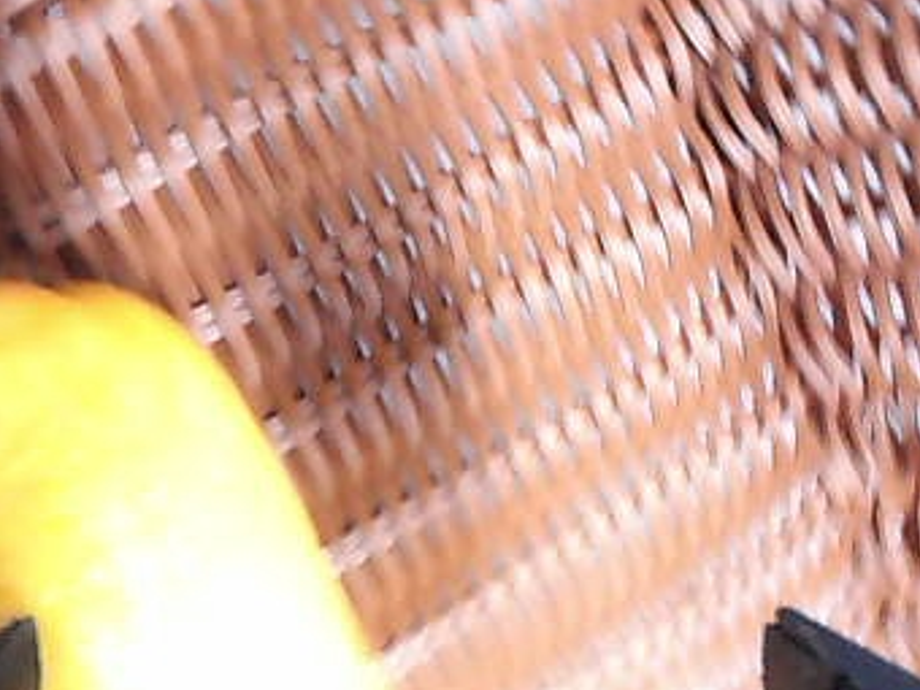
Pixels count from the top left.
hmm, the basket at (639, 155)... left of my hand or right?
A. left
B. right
B. right
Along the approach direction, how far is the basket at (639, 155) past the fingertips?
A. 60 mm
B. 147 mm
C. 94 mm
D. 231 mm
C. 94 mm
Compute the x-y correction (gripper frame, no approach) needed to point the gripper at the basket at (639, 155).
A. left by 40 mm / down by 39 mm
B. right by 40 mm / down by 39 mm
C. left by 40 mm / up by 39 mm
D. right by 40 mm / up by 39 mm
D. right by 40 mm / up by 39 mm
